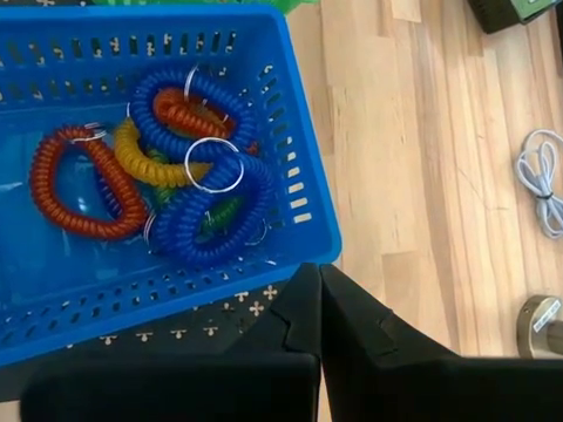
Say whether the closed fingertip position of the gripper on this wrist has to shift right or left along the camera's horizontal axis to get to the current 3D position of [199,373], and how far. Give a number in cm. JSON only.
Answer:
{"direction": "left", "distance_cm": 1.9}

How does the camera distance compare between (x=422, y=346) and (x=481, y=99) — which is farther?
(x=481, y=99)

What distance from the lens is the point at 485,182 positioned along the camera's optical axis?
458mm

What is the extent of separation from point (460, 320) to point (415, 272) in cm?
8.0

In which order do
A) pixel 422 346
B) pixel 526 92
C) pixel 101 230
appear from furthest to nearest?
1. pixel 526 92
2. pixel 101 230
3. pixel 422 346

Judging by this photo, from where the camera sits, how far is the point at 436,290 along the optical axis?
0.414 meters

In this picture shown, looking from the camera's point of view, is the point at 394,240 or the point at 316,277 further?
the point at 394,240

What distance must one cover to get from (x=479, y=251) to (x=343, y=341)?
0.430 meters

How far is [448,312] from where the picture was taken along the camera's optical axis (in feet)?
1.365

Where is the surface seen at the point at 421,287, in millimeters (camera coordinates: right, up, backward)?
(151, -83, -407)

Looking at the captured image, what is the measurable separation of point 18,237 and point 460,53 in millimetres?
504

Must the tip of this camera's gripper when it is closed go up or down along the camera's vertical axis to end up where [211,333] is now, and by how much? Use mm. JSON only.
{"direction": "down", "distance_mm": 82}

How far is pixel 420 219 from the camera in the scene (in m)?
0.417

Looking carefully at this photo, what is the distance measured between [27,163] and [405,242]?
34.9 centimetres

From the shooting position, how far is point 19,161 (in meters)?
0.272

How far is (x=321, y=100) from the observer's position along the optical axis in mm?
391

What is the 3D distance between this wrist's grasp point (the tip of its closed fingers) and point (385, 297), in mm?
304

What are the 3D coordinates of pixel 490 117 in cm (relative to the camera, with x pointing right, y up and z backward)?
(26.5, 11.8, -47.5)

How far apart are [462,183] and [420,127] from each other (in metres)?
0.085

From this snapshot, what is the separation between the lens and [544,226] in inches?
18.73

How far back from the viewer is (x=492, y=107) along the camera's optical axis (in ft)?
1.568

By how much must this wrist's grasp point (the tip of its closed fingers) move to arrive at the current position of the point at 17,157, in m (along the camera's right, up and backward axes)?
(-0.200, 0.057, -0.163)

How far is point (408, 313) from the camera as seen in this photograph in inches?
15.65

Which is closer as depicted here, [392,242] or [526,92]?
[392,242]

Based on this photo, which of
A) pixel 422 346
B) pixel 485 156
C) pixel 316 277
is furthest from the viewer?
pixel 485 156

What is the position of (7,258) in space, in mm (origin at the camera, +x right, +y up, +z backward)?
(-186, -32, -259)

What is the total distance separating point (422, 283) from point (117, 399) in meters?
0.415
